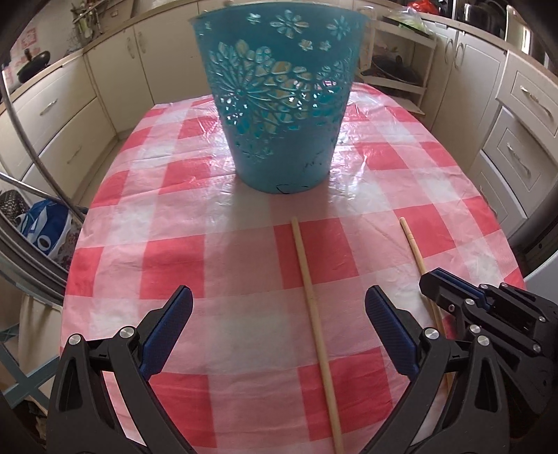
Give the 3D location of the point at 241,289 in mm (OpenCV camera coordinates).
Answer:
(-25, 44, 145)

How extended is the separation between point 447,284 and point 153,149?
0.35m

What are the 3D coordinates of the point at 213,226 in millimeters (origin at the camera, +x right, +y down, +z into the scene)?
(-54, -1, 177)

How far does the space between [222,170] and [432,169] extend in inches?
10.10

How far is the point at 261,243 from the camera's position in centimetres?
16.7

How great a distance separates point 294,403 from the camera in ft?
0.32

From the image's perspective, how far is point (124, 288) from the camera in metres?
0.14

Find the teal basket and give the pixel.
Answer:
(282, 104)

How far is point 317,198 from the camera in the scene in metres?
0.19

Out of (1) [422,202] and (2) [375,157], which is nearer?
(1) [422,202]

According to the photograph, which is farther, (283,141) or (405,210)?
(405,210)

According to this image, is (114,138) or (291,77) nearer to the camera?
(291,77)

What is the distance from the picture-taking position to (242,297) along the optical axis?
0.14 meters

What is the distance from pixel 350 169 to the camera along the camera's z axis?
0.21 meters

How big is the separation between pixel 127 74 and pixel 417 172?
1405 mm

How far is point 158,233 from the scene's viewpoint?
17.2 centimetres

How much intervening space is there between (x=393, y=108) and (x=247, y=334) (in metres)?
0.40

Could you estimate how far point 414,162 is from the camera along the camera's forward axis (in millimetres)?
223
